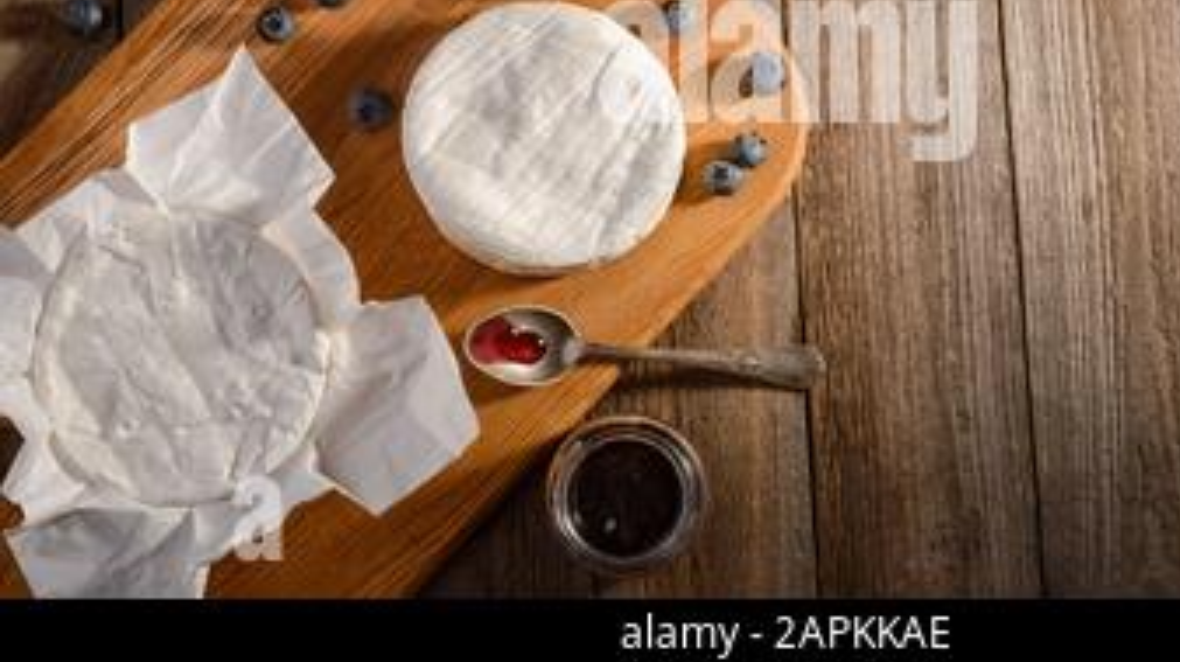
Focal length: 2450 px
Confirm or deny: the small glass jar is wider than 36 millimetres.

yes

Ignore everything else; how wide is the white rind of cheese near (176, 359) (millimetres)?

110

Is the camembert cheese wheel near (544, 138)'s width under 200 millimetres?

yes

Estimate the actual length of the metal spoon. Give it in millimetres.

139

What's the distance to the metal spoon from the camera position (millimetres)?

936

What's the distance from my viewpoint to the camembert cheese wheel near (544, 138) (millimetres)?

921

